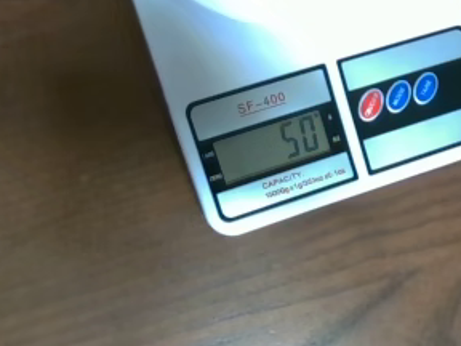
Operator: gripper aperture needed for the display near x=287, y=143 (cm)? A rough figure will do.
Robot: 2 cm
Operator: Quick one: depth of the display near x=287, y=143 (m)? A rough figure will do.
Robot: Roughly 0.24 m.
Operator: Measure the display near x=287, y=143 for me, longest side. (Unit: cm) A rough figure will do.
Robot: I'd put the display near x=287, y=143 at 5 cm.
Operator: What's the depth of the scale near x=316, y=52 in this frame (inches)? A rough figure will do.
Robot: Estimated at 9 in.
